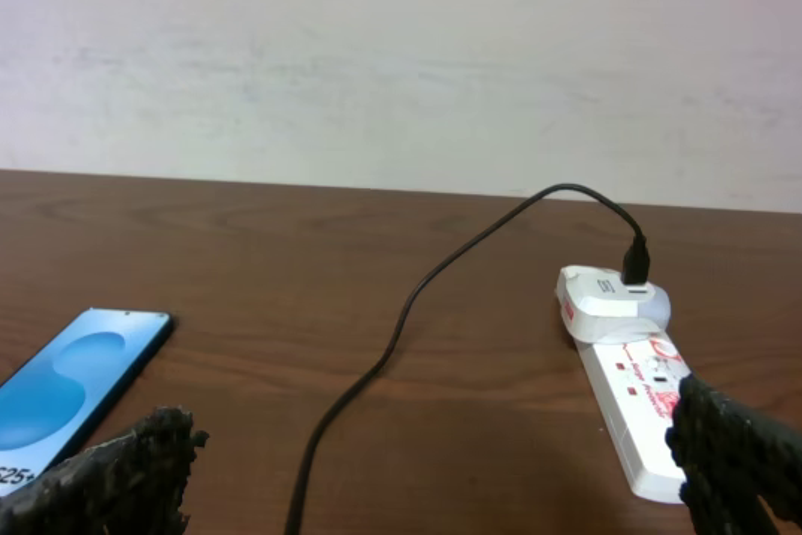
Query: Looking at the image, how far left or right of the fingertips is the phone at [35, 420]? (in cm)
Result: Approximately 22.1 centimeters to the left.
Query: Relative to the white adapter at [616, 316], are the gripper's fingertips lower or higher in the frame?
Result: The gripper's fingertips are lower in the frame.
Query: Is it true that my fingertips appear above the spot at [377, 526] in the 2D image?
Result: Yes.
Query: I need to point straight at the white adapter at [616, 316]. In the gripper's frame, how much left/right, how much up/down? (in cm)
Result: It's 13.2 centimeters to the right and 9.3 centimeters down.
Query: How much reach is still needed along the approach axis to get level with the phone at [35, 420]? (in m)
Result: 0.143 meters or so.
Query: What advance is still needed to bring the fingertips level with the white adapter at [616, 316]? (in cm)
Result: 20.6 centimeters ahead.
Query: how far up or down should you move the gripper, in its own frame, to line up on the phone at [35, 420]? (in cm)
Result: For the arm to point straight at the phone at [35, 420], its up/down shift in the end effector's frame is 12.8 centimeters down.
